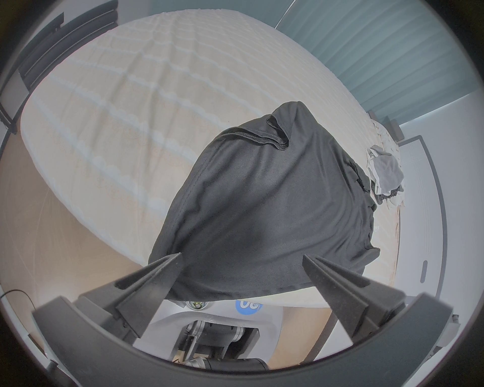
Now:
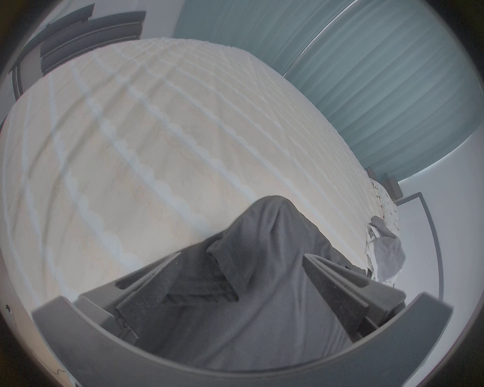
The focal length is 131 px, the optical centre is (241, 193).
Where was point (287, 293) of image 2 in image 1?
[313, 156]
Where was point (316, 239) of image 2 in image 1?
[324, 132]
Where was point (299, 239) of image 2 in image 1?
[312, 126]
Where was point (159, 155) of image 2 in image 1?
[224, 80]
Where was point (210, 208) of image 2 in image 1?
[260, 105]
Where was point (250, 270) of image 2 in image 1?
[290, 133]
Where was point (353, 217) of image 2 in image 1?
[352, 136]
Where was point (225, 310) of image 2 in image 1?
[283, 152]
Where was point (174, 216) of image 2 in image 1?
[244, 106]
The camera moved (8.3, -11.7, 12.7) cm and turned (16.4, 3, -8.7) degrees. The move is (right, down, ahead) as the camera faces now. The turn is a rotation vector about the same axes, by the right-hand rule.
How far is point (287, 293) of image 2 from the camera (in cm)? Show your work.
In image 1: (313, 156)
Lens distortion: too large to triangulate
Depth by eye ≈ 14.5 cm
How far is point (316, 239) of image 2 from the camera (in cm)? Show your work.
In image 1: (324, 132)
Lens distortion: too large to triangulate
Depth by eye ≈ 20.0 cm
